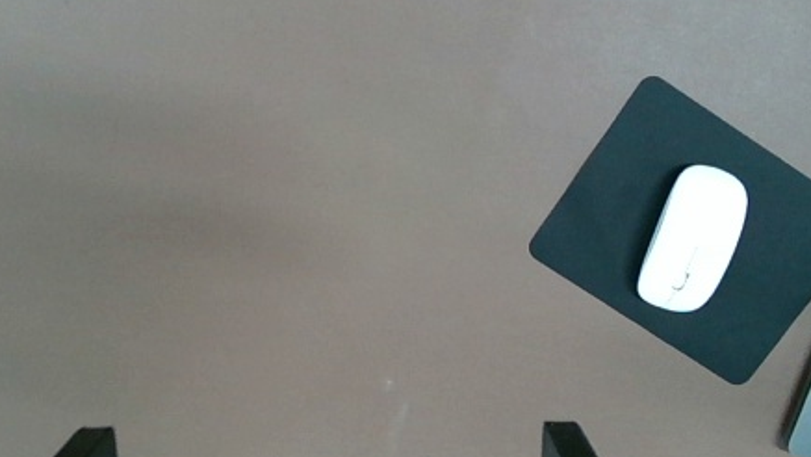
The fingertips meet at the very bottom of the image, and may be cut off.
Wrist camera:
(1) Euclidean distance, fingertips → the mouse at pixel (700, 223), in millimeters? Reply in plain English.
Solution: The Euclidean distance from the gripper fingertips to the mouse at pixel (700, 223) is 434 millimetres.
